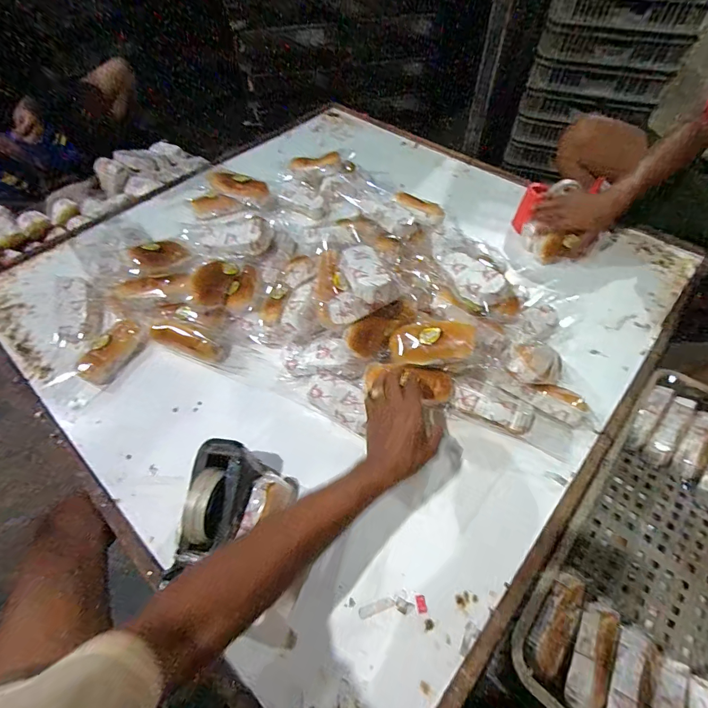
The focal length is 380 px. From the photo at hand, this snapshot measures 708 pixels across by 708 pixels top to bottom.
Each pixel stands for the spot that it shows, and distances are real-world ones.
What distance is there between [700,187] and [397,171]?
0.715 meters

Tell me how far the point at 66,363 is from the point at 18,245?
37.6 cm

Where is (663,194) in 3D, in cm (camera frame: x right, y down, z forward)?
(74.2, -38.3, 92.1)

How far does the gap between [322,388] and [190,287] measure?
0.330 metres

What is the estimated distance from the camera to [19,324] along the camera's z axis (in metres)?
0.789

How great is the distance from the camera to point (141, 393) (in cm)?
69.5

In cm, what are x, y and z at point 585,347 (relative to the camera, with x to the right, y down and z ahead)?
(44.0, -1.2, 73.0)

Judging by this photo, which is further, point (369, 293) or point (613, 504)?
point (613, 504)

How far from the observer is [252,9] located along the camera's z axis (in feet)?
4.024

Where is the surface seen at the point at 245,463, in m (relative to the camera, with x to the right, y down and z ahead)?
(-0.155, 0.156, 0.547)

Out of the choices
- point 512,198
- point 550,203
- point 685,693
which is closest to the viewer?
point 685,693

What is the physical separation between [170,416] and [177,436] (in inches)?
1.53

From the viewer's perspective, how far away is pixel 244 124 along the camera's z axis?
4.897 ft

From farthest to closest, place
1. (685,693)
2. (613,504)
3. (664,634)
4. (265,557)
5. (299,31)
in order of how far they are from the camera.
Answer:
(299,31), (613,504), (664,634), (685,693), (265,557)

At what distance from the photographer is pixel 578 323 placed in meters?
0.762

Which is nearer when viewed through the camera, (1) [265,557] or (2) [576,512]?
(1) [265,557]

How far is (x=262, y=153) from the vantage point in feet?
3.841

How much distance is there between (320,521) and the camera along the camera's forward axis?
0.394 meters

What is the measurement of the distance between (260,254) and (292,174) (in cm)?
32.0

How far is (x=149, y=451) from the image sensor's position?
64.4cm

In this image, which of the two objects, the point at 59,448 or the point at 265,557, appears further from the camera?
the point at 59,448

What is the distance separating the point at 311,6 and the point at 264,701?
172.0 centimetres

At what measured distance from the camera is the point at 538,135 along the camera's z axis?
4.368ft
